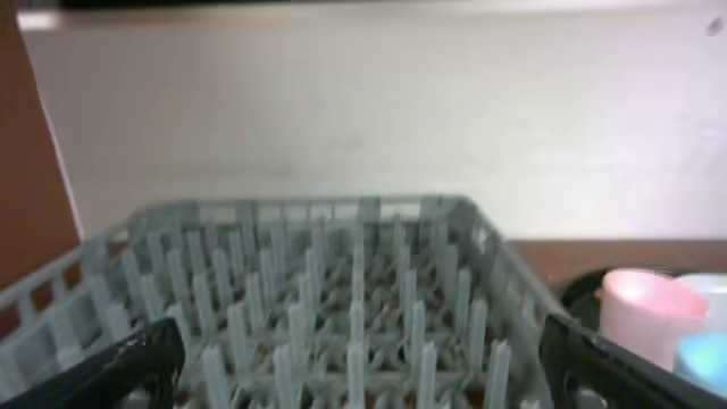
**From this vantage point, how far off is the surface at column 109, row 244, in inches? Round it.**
Somewhere near 18 inches.

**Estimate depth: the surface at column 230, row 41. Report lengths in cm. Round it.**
That's 57 centimetres.

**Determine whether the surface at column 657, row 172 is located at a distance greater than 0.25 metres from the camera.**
yes

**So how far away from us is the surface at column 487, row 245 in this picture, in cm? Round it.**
Somewhere near 44 centimetres.

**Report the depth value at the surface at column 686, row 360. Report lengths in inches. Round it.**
The surface at column 686, row 360 sits about 10 inches away.

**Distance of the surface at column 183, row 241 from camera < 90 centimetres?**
yes

